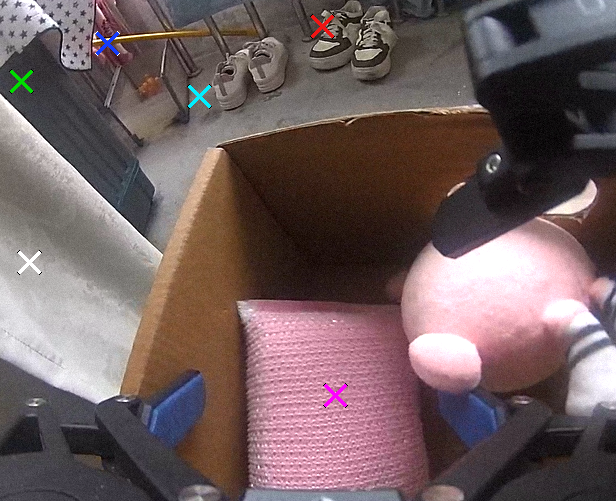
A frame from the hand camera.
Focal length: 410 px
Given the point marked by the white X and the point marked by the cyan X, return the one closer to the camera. The point marked by the white X.
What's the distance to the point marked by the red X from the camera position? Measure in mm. 1178 mm.
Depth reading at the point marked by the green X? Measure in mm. 624 mm.
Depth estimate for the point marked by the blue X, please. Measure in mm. 1171 mm.
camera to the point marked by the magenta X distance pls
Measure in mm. 177 mm.
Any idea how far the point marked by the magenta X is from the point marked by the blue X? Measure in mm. 1450 mm.
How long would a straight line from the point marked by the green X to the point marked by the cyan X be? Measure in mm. 726 mm.
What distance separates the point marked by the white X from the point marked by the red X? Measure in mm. 1094 mm.
